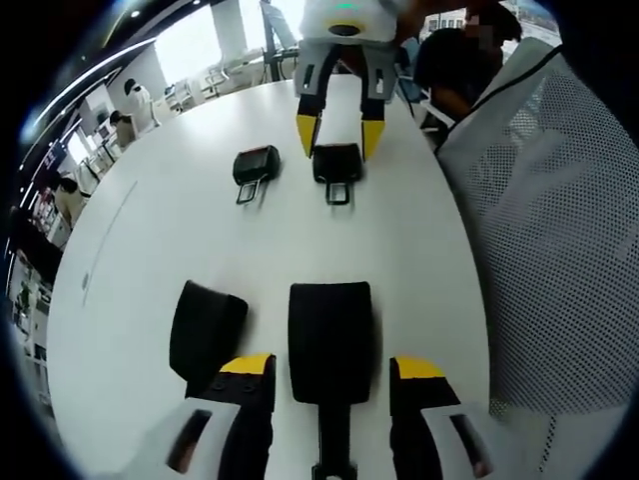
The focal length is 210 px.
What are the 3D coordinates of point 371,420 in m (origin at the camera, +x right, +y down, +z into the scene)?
(0.027, 0.105, 0.102)

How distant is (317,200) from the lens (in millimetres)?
193

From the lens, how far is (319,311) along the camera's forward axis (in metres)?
0.117

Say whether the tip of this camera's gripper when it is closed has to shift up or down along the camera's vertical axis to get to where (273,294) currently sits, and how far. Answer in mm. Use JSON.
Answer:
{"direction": "up", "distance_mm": 29}

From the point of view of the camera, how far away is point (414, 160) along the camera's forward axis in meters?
0.217

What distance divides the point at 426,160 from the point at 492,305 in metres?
0.177

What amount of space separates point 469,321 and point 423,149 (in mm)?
212

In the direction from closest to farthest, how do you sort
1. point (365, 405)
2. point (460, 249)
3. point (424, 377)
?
point (424, 377), point (365, 405), point (460, 249)

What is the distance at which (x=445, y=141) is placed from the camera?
0.208 m

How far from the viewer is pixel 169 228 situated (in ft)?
0.644

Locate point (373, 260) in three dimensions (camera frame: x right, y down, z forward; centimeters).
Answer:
(3.4, 0.5, 15.8)

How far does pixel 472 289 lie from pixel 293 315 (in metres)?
0.137

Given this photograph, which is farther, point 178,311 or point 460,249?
point 460,249

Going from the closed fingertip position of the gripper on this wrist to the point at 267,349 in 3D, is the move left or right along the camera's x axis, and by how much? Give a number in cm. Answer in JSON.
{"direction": "left", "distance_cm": 4.6}

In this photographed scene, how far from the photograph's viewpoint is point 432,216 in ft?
0.576

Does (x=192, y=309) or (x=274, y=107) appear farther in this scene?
(x=274, y=107)

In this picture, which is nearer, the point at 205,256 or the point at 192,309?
the point at 192,309

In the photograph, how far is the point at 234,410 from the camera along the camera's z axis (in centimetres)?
5.3

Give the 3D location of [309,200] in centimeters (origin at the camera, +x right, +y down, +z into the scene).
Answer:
(-1.9, -5.0, 19.4)

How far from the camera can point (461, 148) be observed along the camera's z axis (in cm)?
18.3

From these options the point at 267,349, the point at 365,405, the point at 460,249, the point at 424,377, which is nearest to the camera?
the point at 424,377

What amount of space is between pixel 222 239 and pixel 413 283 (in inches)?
6.69

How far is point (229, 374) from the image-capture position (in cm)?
7.7

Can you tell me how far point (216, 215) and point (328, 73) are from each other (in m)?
0.187

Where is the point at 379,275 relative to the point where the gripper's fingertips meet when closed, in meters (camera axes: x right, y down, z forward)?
(0.034, -0.043, 0.036)

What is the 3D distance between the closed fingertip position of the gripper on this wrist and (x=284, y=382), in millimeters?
43

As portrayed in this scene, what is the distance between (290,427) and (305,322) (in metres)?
0.077
